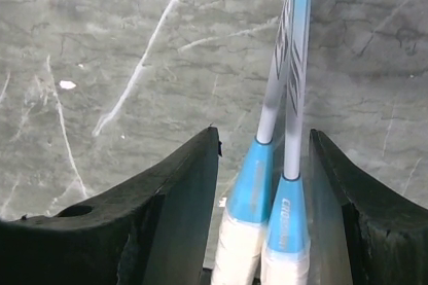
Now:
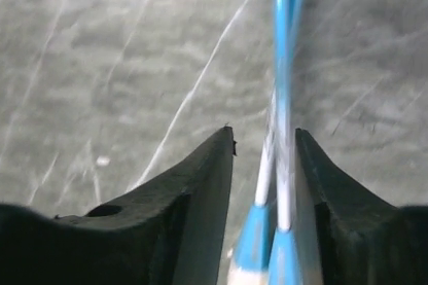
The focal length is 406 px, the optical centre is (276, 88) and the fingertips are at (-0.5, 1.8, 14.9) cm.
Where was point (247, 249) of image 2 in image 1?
[244, 198]
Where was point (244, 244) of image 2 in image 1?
[241, 192]
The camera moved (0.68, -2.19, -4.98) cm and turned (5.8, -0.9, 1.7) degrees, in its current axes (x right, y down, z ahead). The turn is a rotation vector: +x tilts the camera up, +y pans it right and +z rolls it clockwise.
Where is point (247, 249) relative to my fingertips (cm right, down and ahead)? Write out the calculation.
Same point in image 1: (244, 198)
Lens distortion: small
With the camera's turn undone = (244, 198) rotated by (-5.8, 0.9, -1.7) degrees = (253, 244)
Shift in x = 253 - 247 = 6 px, too small to triangulate
Depth: about 23.9 cm
Right of the camera = (x - centre x) * depth / focal length = (247 - 276) * 23.9 / 406 = -1.7 cm
Down from the camera = (y - centre y) * depth / focal length = (249 - 88) * 23.9 / 406 = 9.5 cm
Offset = (right, down, depth) - fingertips = (-1.7, 9.5, 23.9) - (-0.5, 1.8, 14.9) = (-1.2, 7.7, 9.0) cm
Would the fingertips close on that exact spot? no
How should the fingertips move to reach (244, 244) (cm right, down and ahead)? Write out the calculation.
Same point in image 1: (241, 192)
Lens distortion: small
With the camera's turn undone = (241, 192) rotated by (-5.8, 0.9, -1.7) degrees = (250, 238)
Shift in x = 250 - 244 = 6 px, too small to triangulate
Depth: about 24.0 cm
Right of the camera = (x - centre x) * depth / focal length = (244 - 276) * 24.0 / 406 = -1.9 cm
Down from the camera = (y - centre y) * depth / focal length = (244 - 88) * 24.0 / 406 = 9.2 cm
Offset = (right, down, depth) - fingertips = (-1.9, 9.2, 24.0) - (-0.5, 1.8, 14.9) = (-1.4, 7.4, 9.1) cm
Would the fingertips close on that exact spot? no
